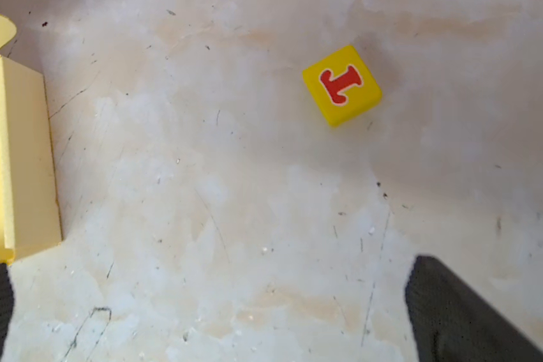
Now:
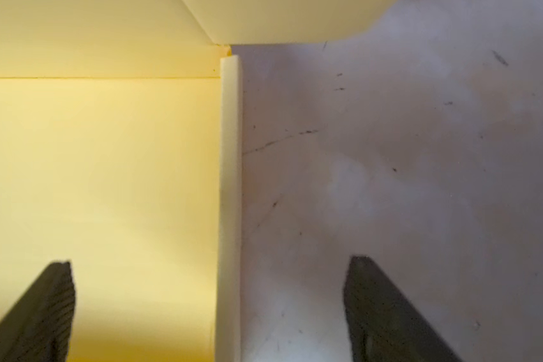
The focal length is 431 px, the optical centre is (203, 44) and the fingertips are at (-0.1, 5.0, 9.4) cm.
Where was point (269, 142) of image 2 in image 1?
[62, 105]
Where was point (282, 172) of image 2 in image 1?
[71, 118]
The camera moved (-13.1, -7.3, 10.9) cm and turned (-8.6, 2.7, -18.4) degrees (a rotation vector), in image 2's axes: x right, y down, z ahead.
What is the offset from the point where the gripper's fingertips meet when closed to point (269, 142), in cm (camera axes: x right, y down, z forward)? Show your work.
In image 1: (62, 105)
Lens distortion: small
Without the rotation = (62, 105) rotated by (8.6, -2.7, 18.4) degrees = (38, -10)
Parallax in x = 38 - 269 = -231 px
Pixels from centre = 38 - 203 = -165 px
Depth = (focal length * move right - pixels from centre * move ahead) / parallax = (431 * (-13.1) - (-165) * 10.9) / (-231) = (-5646.1 - (-1798.5)) / (-231) = -3847.6 / (-231) = 16.7 cm
Right of the camera ≈ 2.5 cm
Down from the camera ≈ 3.5 cm
Offset = (right, down, depth) - fingertips = (2.5, 3.5, 16.7) - (-0.1, 5.0, 9.4) = (2.6, -1.5, 7.3) cm
Between the fingers? no
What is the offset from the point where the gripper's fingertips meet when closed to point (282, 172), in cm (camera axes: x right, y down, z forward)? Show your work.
In image 1: (71, 118)
Lens distortion: small
Without the rotation = (71, 118) rotated by (8.6, -2.7, 18.4) degrees = (43, 5)
Parallax in x = 43 - 282 = -239 px
Pixels from centre = 43 - 203 = -160 px
Depth = (focal length * move right - pixels from centre * move ahead) / parallax = (431 * (-13.1) - (-160) * 10.9) / (-239) = (-5646.1 - (-1744)) / (-239) = -3902.1 / (-239) = 16.3 cm
Right of the camera ≈ 3.0 cm
Down from the camera ≈ 4.5 cm
Offset = (right, down, depth) - fingertips = (3.0, 4.5, 16.3) - (-0.1, 5.0, 9.4) = (3.1, -0.5, 6.9) cm
Between the fingers? no
